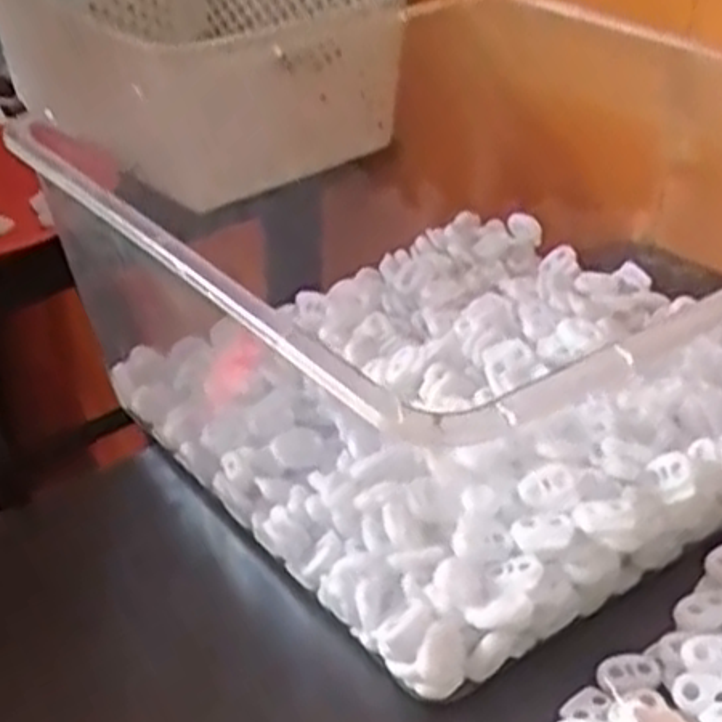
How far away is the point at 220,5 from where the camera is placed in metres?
0.984

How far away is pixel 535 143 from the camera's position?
25.54 inches

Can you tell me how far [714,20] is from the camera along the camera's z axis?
0.630 meters

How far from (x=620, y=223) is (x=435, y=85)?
16.6 cm

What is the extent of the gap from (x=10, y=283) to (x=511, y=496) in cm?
35.9

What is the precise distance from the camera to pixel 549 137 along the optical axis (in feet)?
2.125

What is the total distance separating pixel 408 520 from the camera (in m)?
0.419

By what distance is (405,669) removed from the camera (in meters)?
0.379

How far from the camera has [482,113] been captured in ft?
2.014

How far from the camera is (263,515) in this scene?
1.449ft

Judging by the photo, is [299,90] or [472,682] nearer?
[472,682]

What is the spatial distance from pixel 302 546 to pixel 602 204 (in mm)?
380

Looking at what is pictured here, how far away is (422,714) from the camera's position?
1.294 feet

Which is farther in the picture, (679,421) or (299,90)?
(299,90)

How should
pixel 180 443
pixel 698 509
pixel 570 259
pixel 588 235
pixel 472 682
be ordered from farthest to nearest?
pixel 588 235 > pixel 570 259 > pixel 180 443 > pixel 698 509 > pixel 472 682

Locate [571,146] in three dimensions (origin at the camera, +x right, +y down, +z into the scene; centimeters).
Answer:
(12.4, -12.6, 65.9)

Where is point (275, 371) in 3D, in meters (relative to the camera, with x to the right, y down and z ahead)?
(-0.042, 0.005, 0.525)

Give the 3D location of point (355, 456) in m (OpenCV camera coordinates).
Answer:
(-0.002, 0.040, 0.451)

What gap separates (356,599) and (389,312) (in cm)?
20.7

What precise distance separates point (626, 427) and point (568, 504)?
5.4 centimetres

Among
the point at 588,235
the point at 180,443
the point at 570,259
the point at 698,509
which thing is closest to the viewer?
the point at 698,509

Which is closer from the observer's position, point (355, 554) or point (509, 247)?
point (355, 554)

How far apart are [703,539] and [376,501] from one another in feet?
0.432
